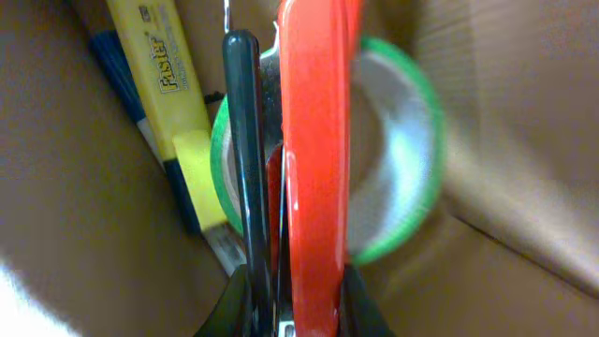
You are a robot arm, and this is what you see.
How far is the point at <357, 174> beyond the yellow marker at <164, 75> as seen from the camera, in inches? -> 1.5 inches.
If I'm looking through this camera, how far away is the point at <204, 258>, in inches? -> 5.8 inches.
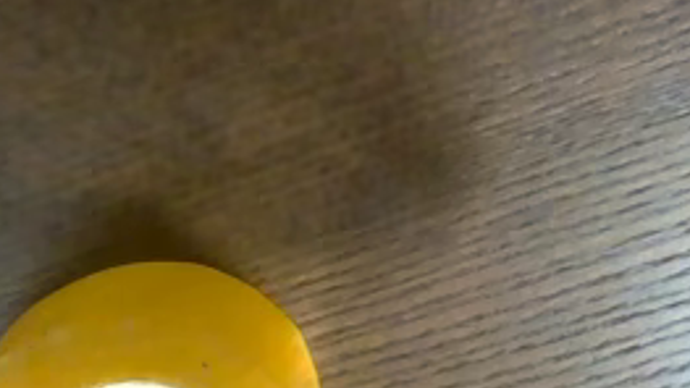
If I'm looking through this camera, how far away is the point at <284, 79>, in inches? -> 4.8 inches.
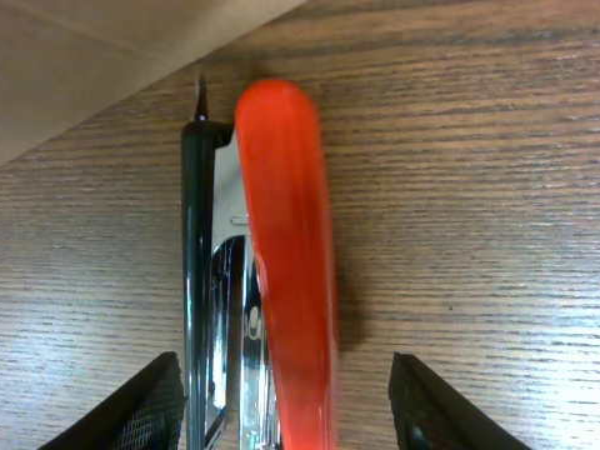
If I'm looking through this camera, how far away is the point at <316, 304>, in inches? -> 3.6 inches.
